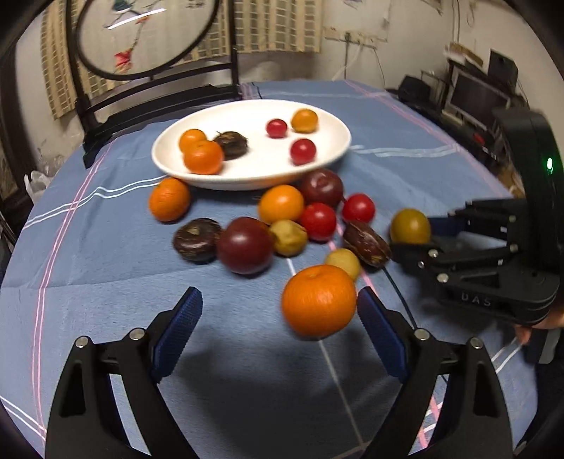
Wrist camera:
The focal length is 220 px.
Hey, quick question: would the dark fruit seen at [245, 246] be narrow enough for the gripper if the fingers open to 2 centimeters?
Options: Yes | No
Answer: No
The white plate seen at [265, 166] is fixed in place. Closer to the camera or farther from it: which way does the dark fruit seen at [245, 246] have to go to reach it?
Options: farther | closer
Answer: farther
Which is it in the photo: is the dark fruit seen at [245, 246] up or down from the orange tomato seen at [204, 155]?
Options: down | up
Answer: down
